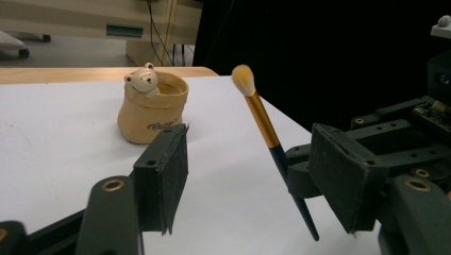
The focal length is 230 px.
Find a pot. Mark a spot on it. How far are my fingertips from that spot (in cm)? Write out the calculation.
Where the fingertips would meet: pixel (245, 142), depth ≈ 11.4 cm
Pot: pixel (151, 112), depth ≈ 27.6 cm
Ahead = object depth - fingertip depth = 27.6 - 11.4 = 16.2 cm
Right of the fingertips ≈ -9.8 cm
Down from the fingertips ≈ -2.6 cm
Distance = sqrt(ahead^2 + right^2 + down^2) = sqrt(16.2^2 + (-9.8)^2 + (-2.6)^2) = 19.1 cm
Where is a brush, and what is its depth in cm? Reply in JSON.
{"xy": [263, 124], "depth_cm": 12.2}
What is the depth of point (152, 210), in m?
0.073
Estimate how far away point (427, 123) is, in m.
0.147
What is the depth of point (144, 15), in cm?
138.1
